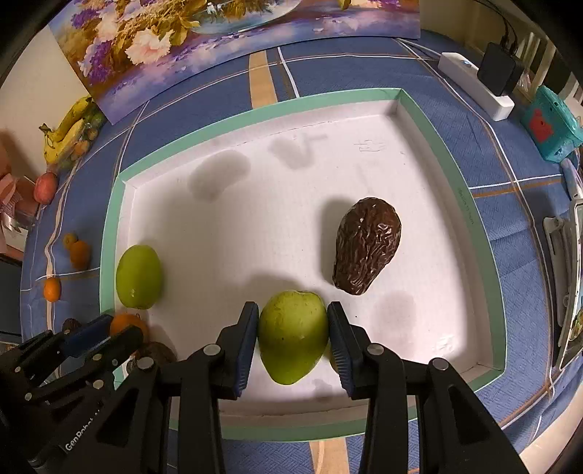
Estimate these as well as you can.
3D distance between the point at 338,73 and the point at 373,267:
221 millimetres
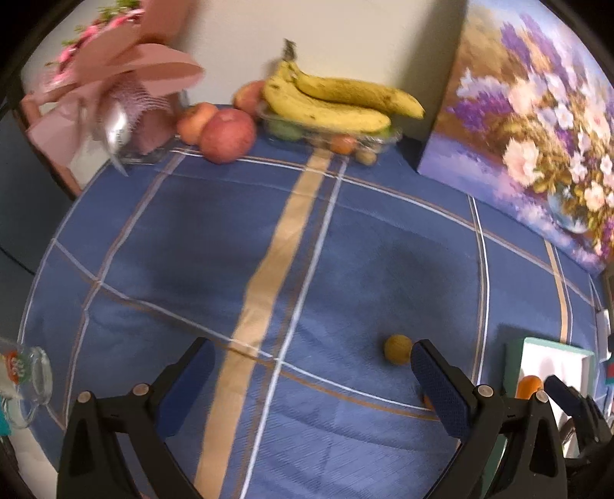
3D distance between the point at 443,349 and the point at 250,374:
180 millimetres
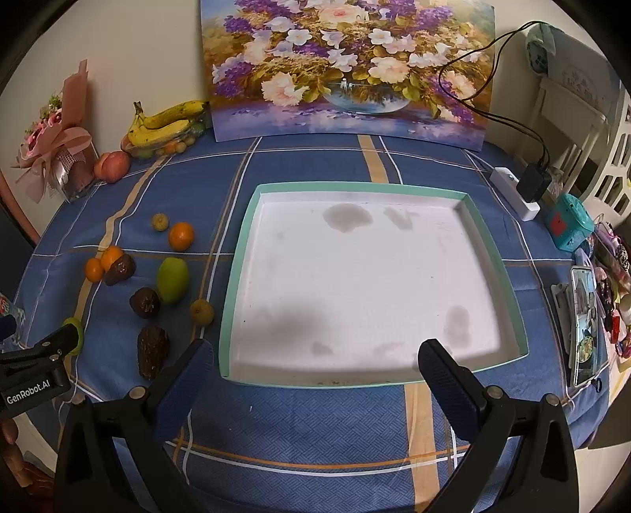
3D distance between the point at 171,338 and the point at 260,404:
116 millimetres
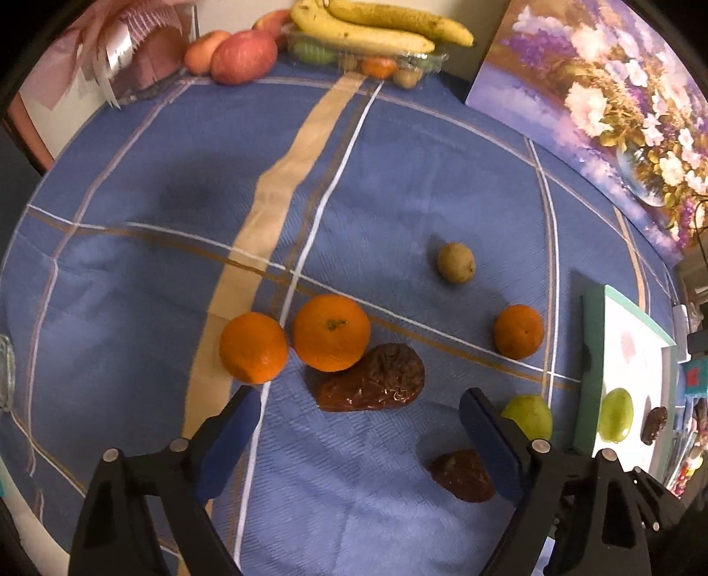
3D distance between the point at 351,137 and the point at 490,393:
220 millimetres
